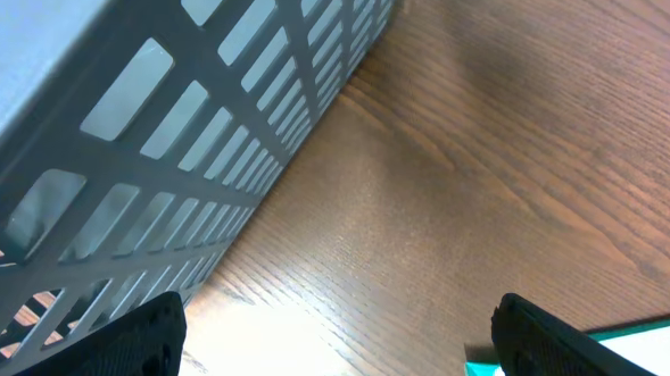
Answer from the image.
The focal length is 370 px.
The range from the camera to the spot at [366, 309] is 296 mm.
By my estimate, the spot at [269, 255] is 308 mm from the camera.
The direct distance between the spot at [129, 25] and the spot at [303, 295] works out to 256 mm.
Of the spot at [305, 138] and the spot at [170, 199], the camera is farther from the spot at [305, 138].
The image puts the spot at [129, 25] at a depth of 77 mm.
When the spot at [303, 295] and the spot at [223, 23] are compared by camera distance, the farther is the spot at [303, 295].
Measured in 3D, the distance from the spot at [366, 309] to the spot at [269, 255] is 91 mm.
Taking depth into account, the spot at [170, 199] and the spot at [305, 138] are 180 mm apart.
